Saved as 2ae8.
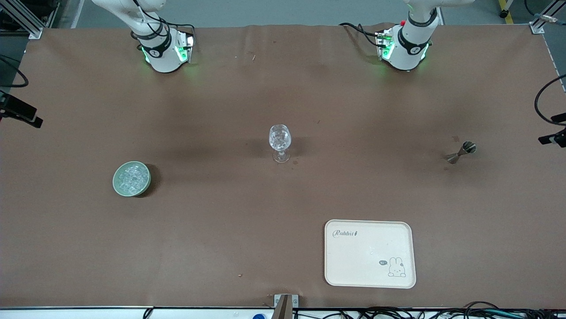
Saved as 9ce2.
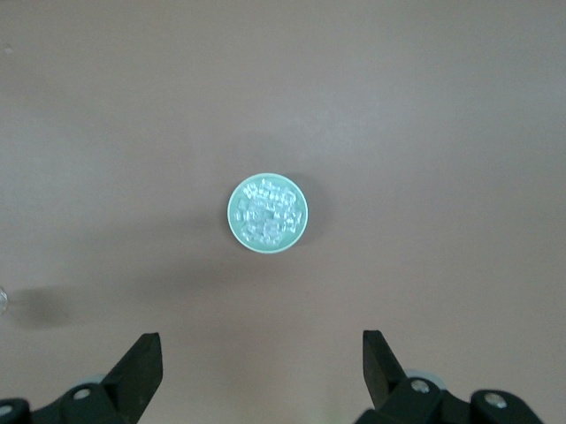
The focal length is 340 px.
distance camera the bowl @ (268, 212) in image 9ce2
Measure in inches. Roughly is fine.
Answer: 23 in
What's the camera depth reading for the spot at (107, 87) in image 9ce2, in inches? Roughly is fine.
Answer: 23 in
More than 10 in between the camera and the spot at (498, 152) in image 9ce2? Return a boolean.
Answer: true
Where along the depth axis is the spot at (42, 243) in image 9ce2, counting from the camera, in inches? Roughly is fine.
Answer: 25 in
